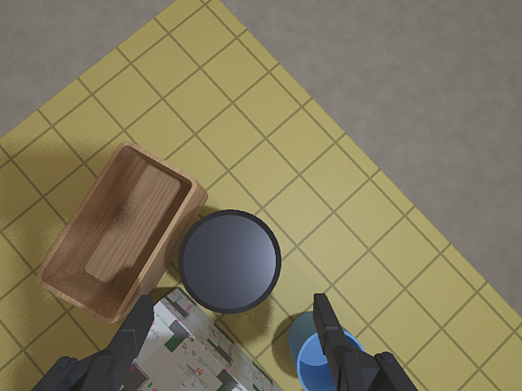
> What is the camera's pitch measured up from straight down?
~7 degrees
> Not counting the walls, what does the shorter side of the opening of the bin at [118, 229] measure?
~6 cm
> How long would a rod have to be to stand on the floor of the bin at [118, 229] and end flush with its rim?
~7 cm
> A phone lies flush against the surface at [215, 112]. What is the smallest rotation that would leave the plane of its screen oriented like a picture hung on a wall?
~90 degrees
